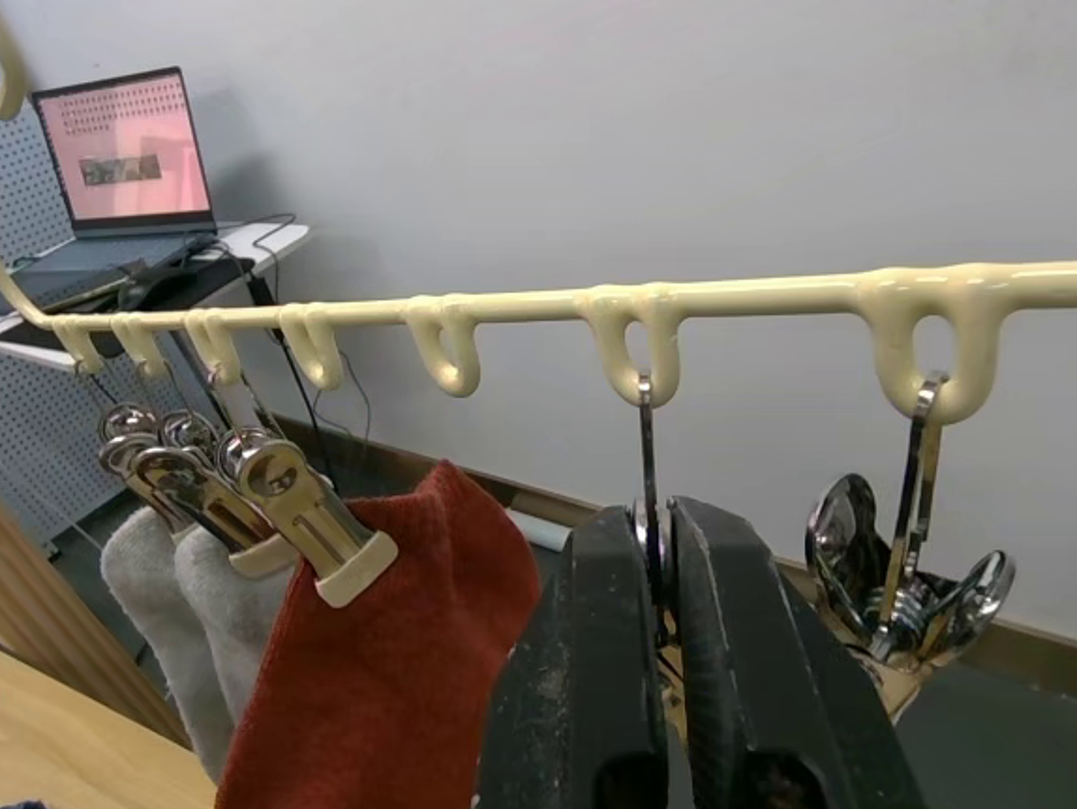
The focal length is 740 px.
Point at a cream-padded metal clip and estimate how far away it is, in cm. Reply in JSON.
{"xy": [306, 327], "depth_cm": 15.0}
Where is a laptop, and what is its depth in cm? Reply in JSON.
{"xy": [122, 141], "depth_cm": 109.1}
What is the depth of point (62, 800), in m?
0.342
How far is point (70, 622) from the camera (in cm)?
44.9
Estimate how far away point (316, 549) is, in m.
0.157
